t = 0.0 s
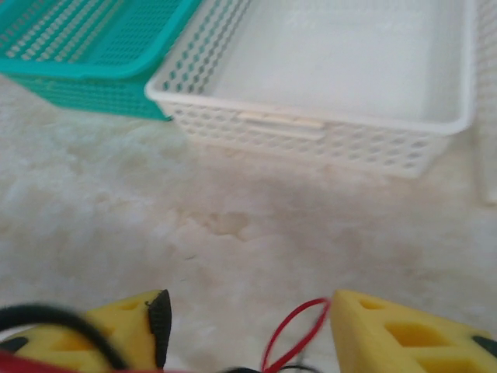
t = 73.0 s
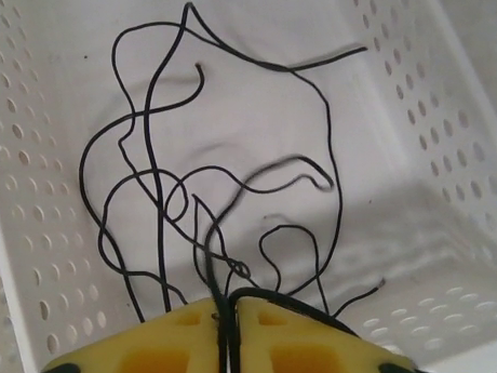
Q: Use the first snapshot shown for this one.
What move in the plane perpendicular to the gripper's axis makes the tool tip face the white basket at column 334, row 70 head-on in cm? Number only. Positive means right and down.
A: [+9.9, -4.4]
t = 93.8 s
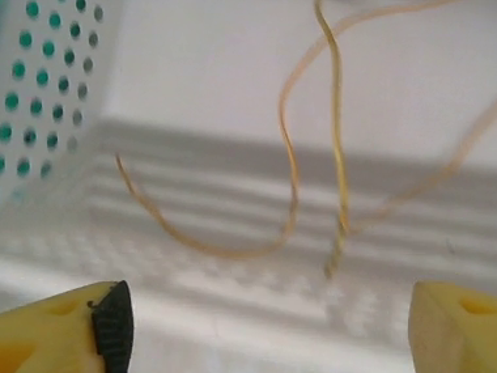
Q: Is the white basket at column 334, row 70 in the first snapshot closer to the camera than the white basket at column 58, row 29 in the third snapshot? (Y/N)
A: N
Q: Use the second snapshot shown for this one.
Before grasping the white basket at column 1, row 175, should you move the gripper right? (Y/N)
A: N
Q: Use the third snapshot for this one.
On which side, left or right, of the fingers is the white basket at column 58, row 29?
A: left
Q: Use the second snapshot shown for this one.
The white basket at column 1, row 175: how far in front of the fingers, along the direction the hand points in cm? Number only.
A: 10.1
